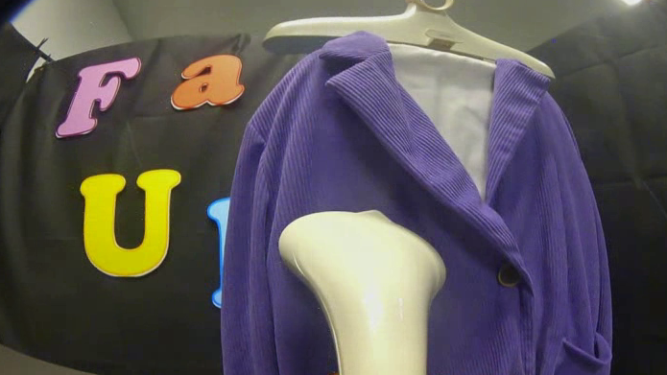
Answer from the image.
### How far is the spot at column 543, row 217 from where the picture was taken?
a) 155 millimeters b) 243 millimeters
b)

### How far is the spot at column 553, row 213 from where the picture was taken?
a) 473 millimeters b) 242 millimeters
b)

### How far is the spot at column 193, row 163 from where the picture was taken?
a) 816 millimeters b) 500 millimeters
a)

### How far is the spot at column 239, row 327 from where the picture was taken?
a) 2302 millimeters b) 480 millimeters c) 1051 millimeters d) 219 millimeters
d)

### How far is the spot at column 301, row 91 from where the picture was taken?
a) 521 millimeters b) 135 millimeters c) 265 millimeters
c)

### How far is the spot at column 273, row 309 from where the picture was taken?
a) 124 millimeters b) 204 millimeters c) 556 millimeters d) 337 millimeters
b)

